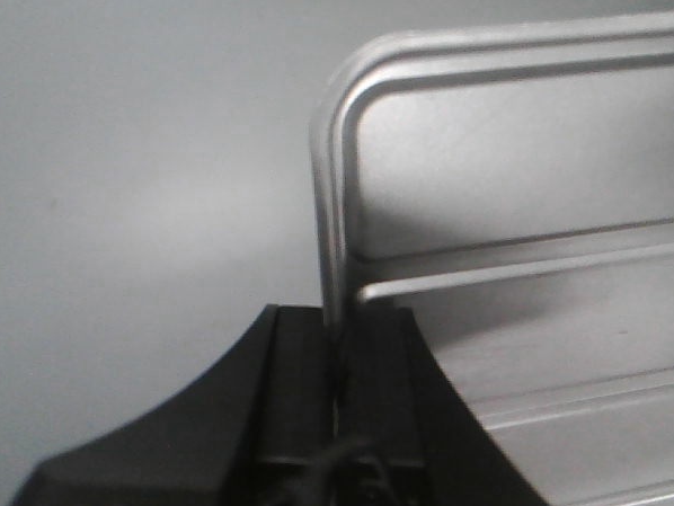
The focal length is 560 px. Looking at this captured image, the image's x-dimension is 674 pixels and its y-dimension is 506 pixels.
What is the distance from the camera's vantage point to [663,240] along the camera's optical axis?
5.26 inches

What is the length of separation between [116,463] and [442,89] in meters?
0.092

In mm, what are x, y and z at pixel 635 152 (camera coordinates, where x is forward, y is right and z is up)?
(128, 67, 23)

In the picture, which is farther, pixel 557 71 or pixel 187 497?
pixel 557 71

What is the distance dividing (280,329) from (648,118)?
94 mm

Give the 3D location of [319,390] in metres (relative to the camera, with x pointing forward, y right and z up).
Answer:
(0.094, -0.003, -0.023)

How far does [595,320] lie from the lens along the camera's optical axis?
0.145 m

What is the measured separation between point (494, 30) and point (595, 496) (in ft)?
0.494

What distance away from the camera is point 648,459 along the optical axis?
18.1 centimetres

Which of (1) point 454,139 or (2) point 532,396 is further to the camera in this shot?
(2) point 532,396

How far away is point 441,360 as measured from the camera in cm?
14.3

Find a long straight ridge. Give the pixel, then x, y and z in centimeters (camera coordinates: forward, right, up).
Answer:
(542, 266), at (12.7, 4.6, -0.3)

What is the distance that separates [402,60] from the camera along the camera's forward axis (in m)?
0.112

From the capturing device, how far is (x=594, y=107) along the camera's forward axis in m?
0.123

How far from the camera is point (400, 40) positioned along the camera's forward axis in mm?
111

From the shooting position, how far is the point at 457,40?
0.112 m

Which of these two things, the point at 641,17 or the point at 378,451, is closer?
the point at 378,451
